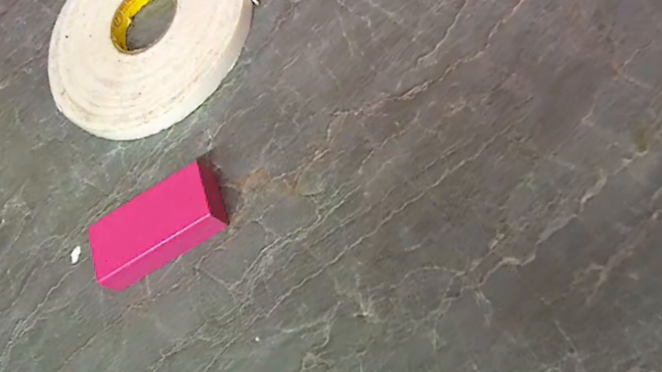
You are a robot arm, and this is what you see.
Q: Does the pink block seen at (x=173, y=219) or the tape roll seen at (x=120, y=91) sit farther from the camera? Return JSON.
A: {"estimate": "tape roll"}
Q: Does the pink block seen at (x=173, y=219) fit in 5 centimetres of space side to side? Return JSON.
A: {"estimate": true}
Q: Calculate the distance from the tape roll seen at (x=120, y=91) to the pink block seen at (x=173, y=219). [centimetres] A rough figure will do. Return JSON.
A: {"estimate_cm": 8}
